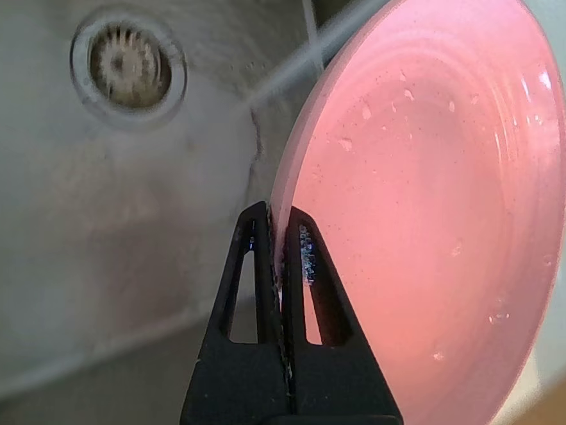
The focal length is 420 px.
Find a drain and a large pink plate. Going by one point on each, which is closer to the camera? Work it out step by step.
Drain: at (127, 63), depth ≈ 41.6 cm
Large pink plate: at (424, 172), depth ≈ 19.4 cm
Depths: 19.4 < 41.6
Closer: large pink plate
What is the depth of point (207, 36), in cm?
45.5
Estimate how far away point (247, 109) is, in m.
0.486
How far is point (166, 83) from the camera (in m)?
0.438
